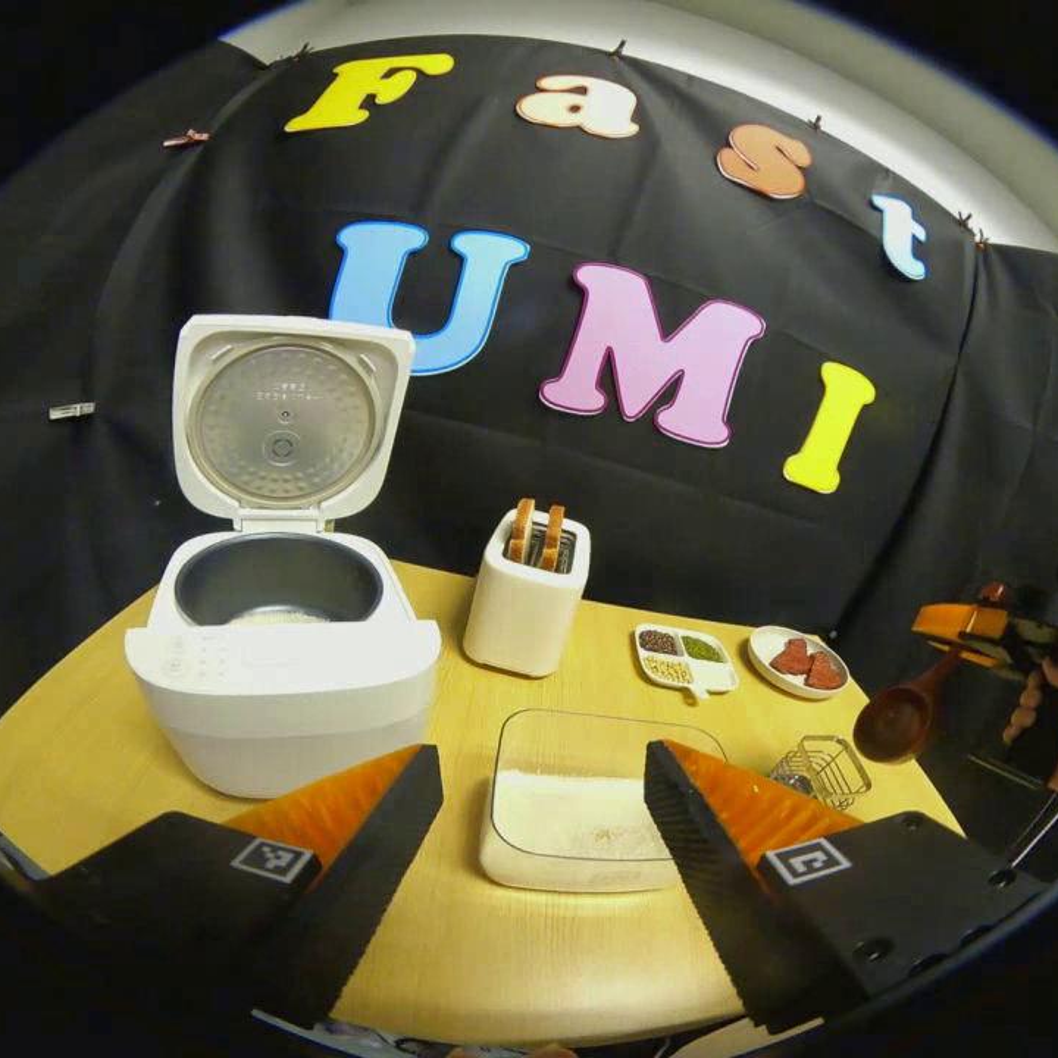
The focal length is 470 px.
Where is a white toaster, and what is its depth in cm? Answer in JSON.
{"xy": [528, 595], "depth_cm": 51.6}
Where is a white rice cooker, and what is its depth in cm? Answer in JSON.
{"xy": [278, 669], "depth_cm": 24.2}
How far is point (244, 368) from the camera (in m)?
0.36
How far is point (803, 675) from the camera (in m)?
0.66
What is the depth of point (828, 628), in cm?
97.5
